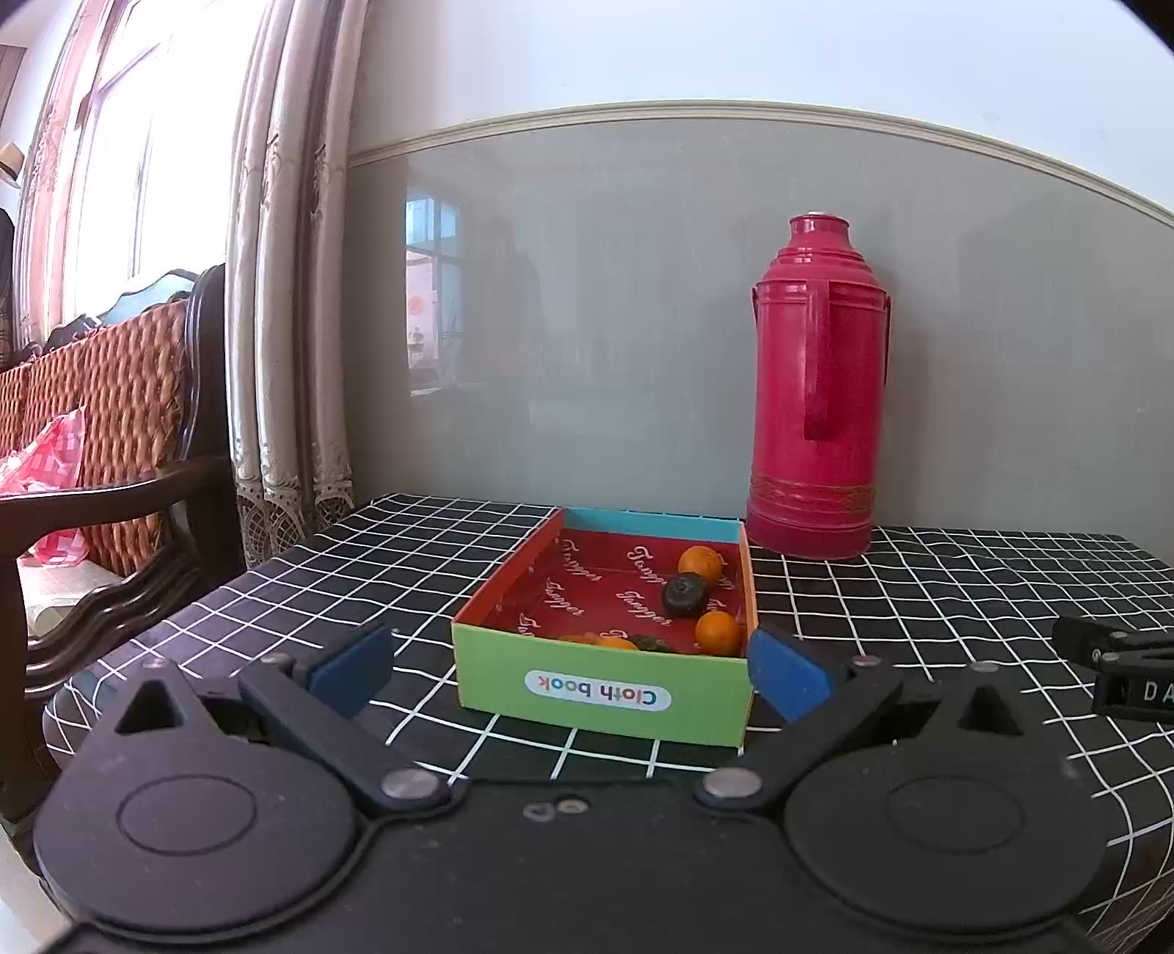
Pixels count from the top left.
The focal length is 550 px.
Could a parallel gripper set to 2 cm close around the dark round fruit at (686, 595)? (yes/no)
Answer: no
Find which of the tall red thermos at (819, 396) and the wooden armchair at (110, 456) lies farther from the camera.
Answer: the wooden armchair
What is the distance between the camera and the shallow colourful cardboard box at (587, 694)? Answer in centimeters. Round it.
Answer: 28 cm
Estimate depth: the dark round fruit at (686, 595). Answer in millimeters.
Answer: 417 mm
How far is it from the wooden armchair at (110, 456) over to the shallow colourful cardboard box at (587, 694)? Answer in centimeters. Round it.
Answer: 102 cm
